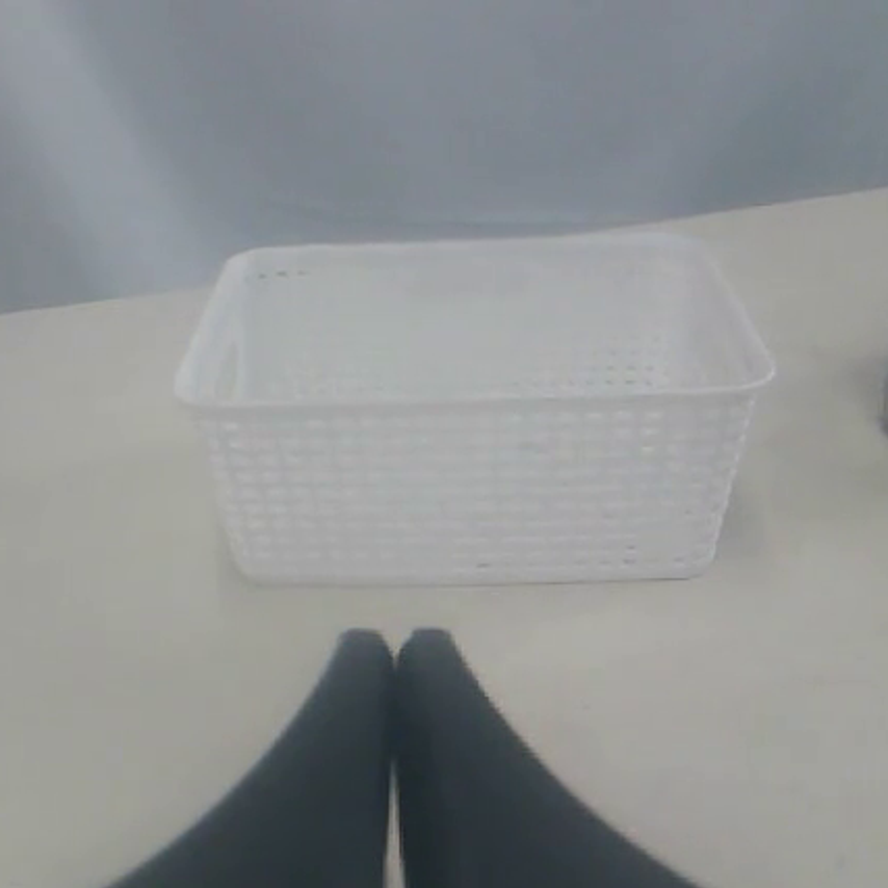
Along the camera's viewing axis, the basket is 0.363 m out.
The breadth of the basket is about 0.196 m.
